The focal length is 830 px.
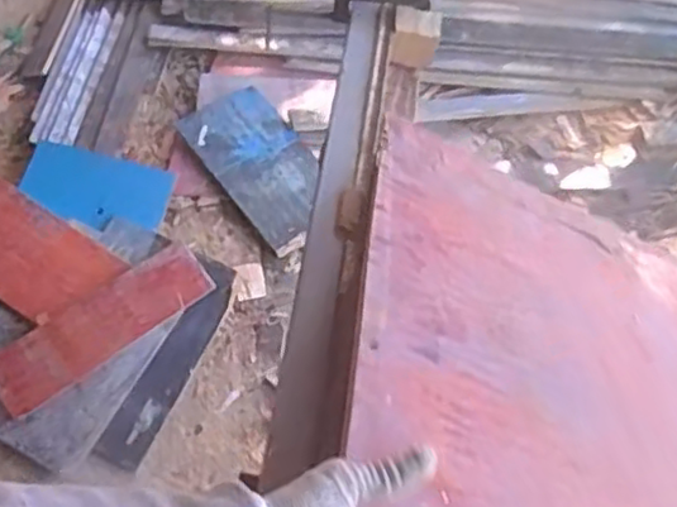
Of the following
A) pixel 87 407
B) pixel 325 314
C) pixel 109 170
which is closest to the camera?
pixel 325 314

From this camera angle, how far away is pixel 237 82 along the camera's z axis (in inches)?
82.10

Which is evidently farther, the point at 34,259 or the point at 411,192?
the point at 34,259

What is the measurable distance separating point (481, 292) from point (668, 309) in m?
0.311

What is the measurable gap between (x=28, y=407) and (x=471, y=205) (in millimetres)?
959

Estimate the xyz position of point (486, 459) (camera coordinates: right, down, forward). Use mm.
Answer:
(112, 157, 646)

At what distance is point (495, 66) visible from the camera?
2197 millimetres

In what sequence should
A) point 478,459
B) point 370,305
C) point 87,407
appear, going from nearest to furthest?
1. point 478,459
2. point 370,305
3. point 87,407

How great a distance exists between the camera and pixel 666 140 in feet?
6.859

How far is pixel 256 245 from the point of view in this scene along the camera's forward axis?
5.988 feet

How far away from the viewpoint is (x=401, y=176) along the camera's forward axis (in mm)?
939

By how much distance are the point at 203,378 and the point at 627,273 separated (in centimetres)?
89.0

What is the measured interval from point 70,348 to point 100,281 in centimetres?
17.5

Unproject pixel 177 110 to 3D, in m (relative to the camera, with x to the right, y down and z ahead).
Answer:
(-0.404, -0.360, 2.056)

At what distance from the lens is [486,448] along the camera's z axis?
2.154ft

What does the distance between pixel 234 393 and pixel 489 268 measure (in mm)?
870

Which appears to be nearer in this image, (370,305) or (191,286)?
(370,305)

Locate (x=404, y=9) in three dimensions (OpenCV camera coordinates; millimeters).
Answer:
(87, -329, 1127)

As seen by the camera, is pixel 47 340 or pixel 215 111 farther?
pixel 215 111

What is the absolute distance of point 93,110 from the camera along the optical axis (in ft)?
6.459

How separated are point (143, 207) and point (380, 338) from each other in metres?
1.192

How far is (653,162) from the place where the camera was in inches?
80.97

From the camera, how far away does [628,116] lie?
7.029 ft
